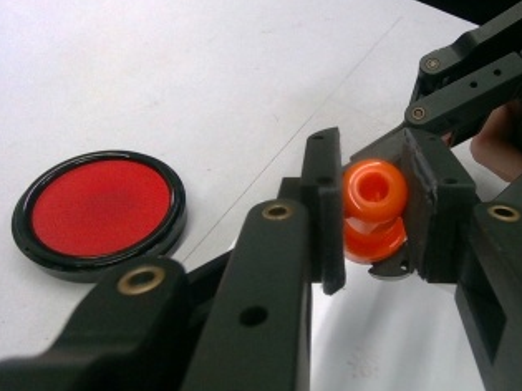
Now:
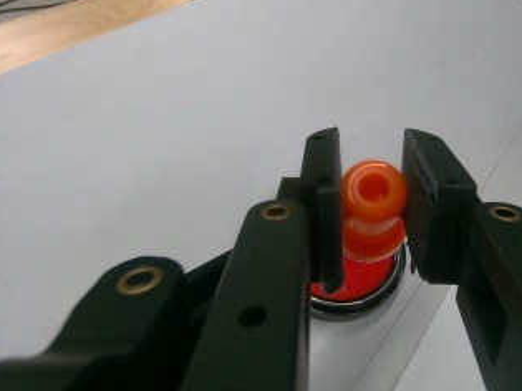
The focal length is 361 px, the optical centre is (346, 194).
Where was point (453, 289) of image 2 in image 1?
hidden
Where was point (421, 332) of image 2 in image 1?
hidden
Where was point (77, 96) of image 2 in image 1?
out of view
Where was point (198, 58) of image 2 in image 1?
out of view
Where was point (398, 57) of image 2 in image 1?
[218, 27]
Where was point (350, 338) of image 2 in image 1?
hidden
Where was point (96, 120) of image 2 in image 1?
out of view
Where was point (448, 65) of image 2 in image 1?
[271, 35]
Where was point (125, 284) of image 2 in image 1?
on the gripper
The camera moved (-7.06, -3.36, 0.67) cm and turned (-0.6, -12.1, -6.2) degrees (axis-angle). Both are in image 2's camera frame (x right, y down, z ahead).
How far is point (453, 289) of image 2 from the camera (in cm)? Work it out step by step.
Same point in image 1: hidden, so can't triangulate
Estimated depth ~ 18.6 cm
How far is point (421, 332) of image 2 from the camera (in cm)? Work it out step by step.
Same point in image 1: hidden, so can't triangulate
Estimated depth ~ 17.1 cm
